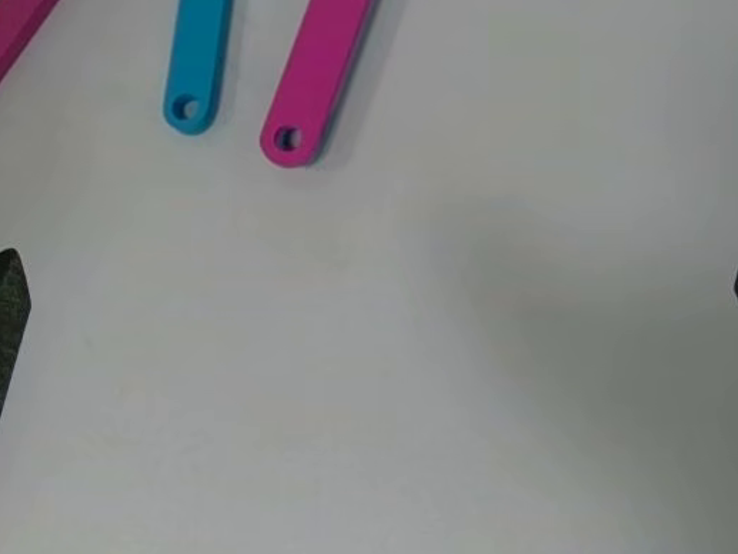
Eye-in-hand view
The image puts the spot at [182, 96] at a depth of 0.330 metres.
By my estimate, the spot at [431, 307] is 0.301 metres from the camera.
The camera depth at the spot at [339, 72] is 0.313 metres.
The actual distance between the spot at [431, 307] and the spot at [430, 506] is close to 0.063 metres.
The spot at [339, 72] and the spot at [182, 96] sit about 0.059 metres from each other.
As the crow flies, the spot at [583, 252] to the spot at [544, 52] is 0.068 metres.
